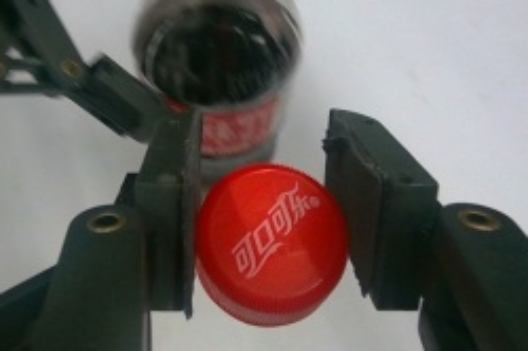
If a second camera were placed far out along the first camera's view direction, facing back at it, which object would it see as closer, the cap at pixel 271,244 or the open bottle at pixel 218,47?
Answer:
the open bottle
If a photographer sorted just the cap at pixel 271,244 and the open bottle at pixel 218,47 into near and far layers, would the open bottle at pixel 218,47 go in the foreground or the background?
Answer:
the background
